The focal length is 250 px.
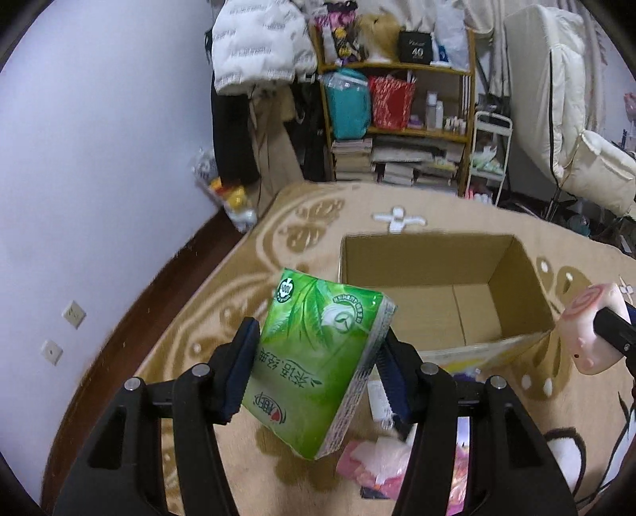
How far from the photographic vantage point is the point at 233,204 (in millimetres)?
1160

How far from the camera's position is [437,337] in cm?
28.6

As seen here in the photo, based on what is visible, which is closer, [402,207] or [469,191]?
[402,207]

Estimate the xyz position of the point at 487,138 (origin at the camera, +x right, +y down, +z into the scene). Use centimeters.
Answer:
(88.7, -62.0, 91.4)

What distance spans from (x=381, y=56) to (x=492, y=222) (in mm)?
884

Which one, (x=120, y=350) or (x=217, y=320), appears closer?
(x=217, y=320)

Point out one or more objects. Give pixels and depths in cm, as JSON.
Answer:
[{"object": "rug", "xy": [326, 214], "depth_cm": 53.1}]

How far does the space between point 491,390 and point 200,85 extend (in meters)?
1.384

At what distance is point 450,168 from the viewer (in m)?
1.009

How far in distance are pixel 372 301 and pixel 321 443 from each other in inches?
2.39

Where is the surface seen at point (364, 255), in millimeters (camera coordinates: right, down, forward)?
(62, -5, 301)

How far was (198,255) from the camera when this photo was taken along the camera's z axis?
1.214m

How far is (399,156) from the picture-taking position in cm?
106.1

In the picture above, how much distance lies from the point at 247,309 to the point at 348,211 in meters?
0.299

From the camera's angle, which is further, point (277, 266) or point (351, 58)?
point (351, 58)

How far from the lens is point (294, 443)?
0.081 meters

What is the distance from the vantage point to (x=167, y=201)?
97.0 centimetres

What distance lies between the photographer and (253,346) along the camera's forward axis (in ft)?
0.339
